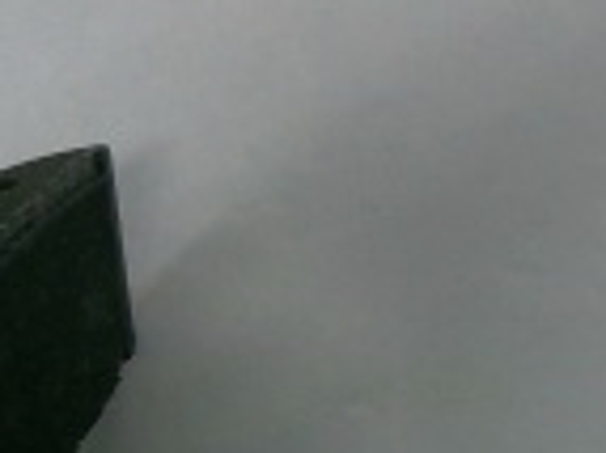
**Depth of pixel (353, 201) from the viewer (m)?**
0.106 m

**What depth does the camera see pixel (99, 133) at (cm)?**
11.5 cm

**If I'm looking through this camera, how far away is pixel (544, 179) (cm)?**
10.3 cm

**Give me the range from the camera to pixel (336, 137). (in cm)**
10.9 cm

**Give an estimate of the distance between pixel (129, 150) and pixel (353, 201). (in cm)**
2.7 cm

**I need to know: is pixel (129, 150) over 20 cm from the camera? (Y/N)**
N

